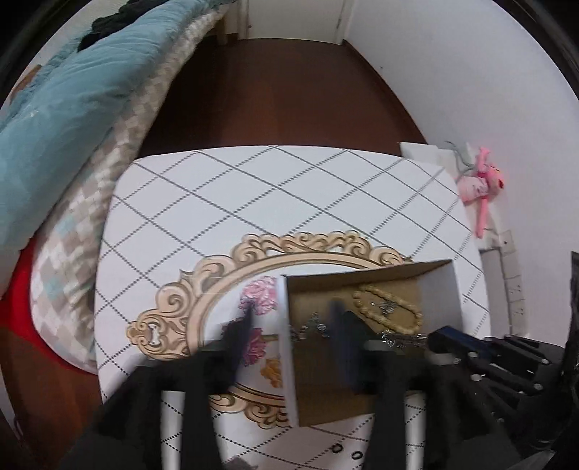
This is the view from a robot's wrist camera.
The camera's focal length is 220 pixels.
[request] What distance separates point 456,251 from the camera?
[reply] ~263 mm.
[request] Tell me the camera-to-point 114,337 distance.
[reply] ~174 mm.
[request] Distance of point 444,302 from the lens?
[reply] ~187 mm.
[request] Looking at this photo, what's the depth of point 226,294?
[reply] ~210 mm.
